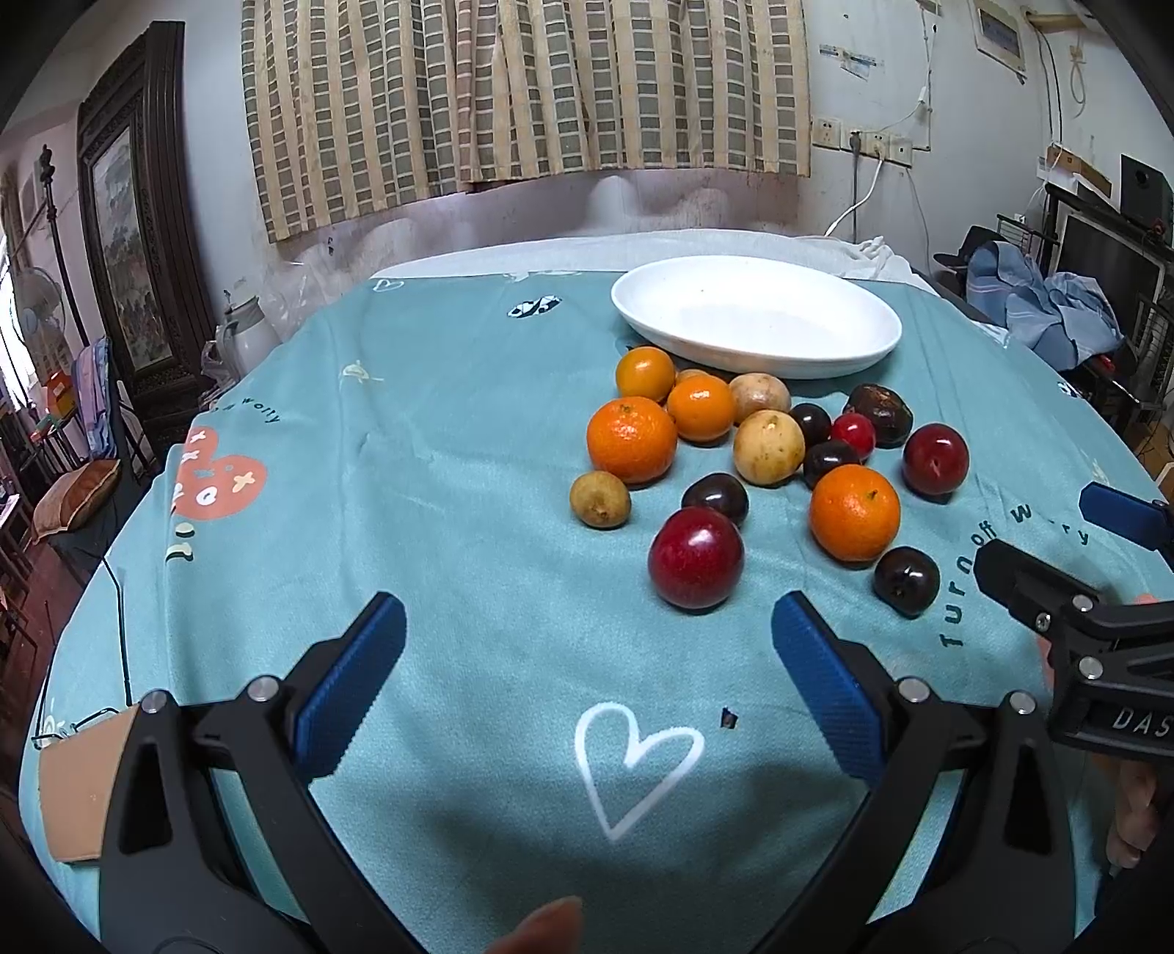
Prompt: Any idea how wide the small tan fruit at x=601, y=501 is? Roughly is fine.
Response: approx. 27 millimetres

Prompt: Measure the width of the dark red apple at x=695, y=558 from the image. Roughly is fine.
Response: approx. 36 millimetres

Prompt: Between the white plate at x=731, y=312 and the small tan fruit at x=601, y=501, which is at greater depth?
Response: the white plate

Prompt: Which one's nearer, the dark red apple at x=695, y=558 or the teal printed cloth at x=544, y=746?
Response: the teal printed cloth

